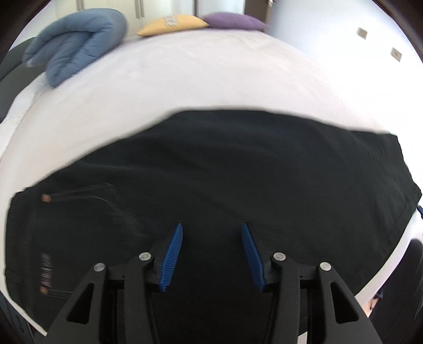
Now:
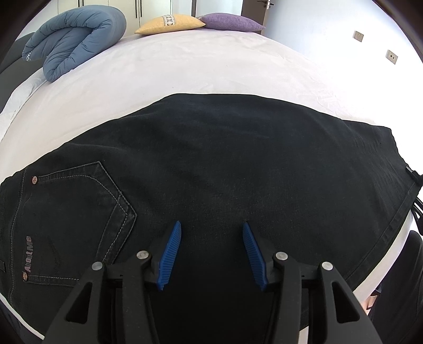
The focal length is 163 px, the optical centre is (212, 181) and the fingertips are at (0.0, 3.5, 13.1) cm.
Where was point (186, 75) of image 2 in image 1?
[192, 83]
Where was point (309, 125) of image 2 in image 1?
[315, 138]
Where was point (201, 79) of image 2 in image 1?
[207, 89]
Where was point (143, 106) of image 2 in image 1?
[151, 122]
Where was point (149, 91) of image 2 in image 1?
[156, 103]
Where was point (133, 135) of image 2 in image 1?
[141, 154]
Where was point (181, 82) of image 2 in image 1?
[187, 92]
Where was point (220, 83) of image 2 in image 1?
[227, 93]
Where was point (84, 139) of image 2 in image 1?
[93, 157]
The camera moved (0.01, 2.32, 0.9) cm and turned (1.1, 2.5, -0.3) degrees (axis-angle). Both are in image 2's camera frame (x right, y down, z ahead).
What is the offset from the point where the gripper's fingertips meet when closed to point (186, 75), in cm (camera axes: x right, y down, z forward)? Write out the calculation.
Match in image 1: (192, 83)
Lens distortion: too large to triangulate
Estimated depth ~ 25.3 cm
Right of the camera ~ -4.8 cm
Down from the camera ~ -19.7 cm
From the fingertips = (right, down, depth) - fingertips = (-4.8, -19.7, 25.3) - (0.0, 3.5, 13.1) = (-4.8, -23.2, 12.2) cm
Between the fingers? no
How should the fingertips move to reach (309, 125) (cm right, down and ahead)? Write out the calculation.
Match in image 1: (315, 138)
Lens distortion: too large to triangulate
Estimated depth ~ 16.7 cm
Right of the camera ~ 12.1 cm
Down from the camera ~ -7.0 cm
From the fingertips = (right, down, depth) - fingertips = (12.1, -7.0, 16.7) - (0.0, 3.5, 13.1) = (12.1, -10.5, 3.6) cm
Between the fingers? no
